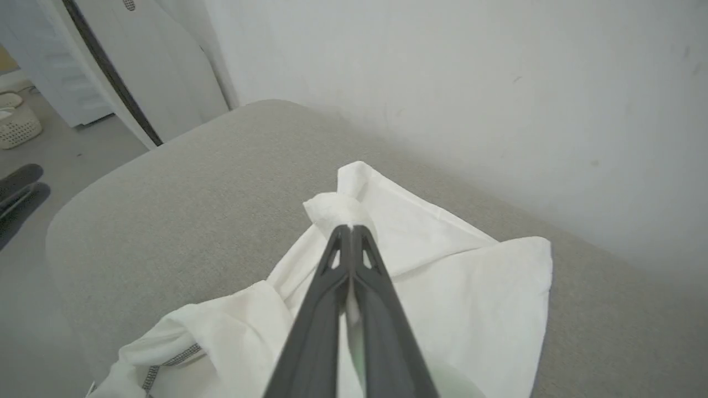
Checking: how far is the spot at pixel (134, 254) from my camera right now?
A. 61 cm
B. 34 cm
C. 11 cm
D. 19 cm
B.
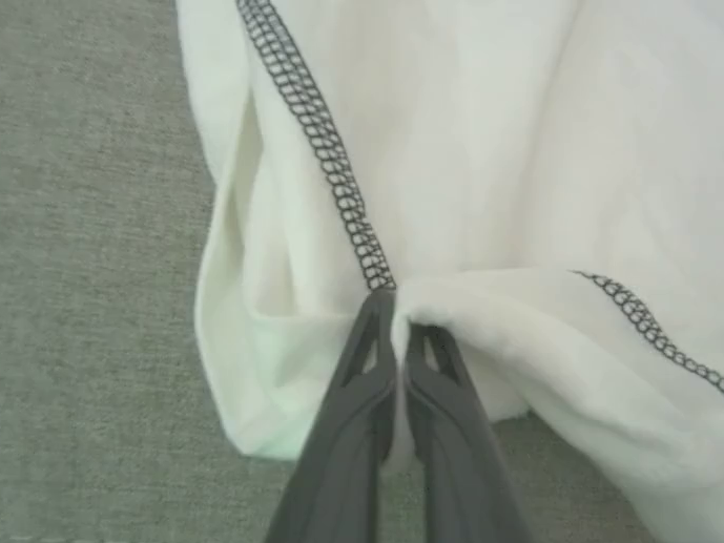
Checking: how far is the spot at pixel (533, 242) from my camera right now?
A. 54 cm
B. 28 cm
C. 14 cm
D. 7 cm
C.
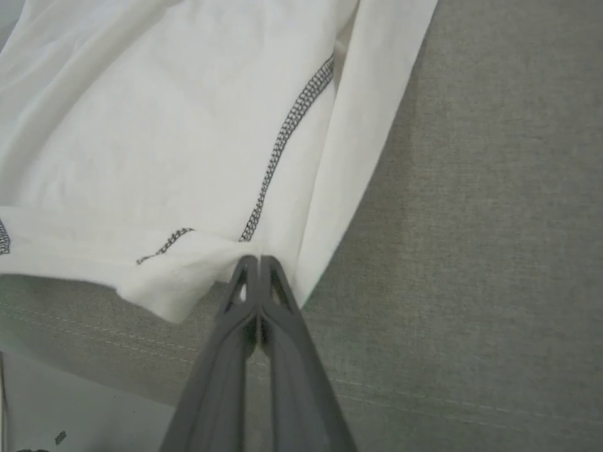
Checking: how far is the spot at pixel (160, 306) from my camera right now?
A. 3 cm
B. 12 cm
C. 6 cm
B.
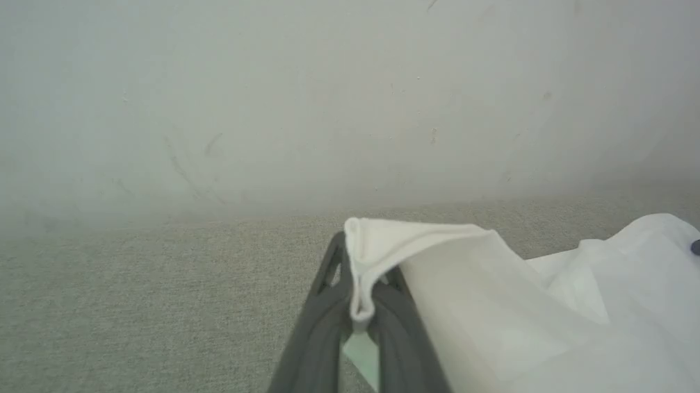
Checking: how far is the spot at pixel (104, 314) from my camera right now?
A. 19 cm
B. 36 cm
C. 10 cm
A.
